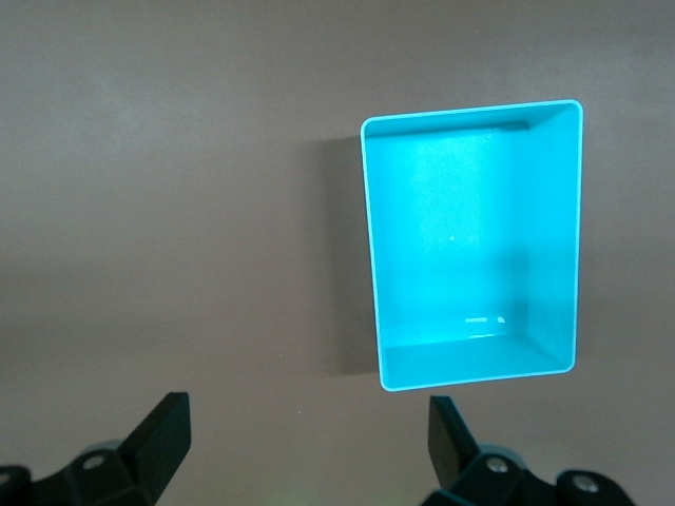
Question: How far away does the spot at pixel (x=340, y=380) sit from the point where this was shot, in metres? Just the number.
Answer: 0.601

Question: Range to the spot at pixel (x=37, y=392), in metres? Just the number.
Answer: 0.587

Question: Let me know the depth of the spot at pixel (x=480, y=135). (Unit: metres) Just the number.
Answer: 0.535

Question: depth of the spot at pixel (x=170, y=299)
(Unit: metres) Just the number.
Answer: 0.567

